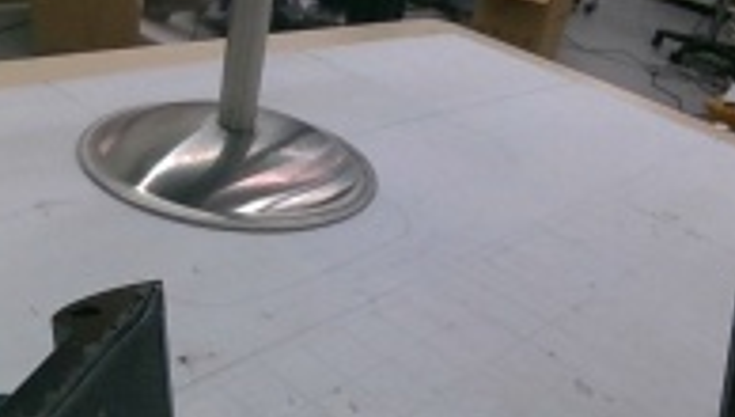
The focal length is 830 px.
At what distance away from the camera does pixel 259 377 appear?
27.5 cm

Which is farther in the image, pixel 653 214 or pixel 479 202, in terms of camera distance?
pixel 653 214

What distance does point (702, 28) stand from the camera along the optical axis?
3.98m

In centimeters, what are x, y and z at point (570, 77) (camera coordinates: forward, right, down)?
(69.8, 16.9, -10.7)

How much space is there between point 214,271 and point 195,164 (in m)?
0.08

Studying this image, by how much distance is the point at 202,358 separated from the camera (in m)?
0.28

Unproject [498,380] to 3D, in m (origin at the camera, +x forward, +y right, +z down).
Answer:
(0.298, 0.048, 0.064)

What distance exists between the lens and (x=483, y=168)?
482mm

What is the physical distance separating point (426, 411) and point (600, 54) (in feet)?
11.14

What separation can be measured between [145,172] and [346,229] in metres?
0.10

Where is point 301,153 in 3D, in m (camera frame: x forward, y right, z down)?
(0.430, -0.034, -0.027)

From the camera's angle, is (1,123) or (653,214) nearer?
(1,123)

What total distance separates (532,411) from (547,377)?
0.080 ft

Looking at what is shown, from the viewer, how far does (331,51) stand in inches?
24.89

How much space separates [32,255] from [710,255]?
12.99 inches

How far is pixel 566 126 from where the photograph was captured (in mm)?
578

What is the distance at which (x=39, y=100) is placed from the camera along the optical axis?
0.45 m

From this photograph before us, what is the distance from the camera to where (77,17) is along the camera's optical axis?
2323 millimetres

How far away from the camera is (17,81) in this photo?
1.534ft

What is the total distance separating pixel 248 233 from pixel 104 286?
75 millimetres
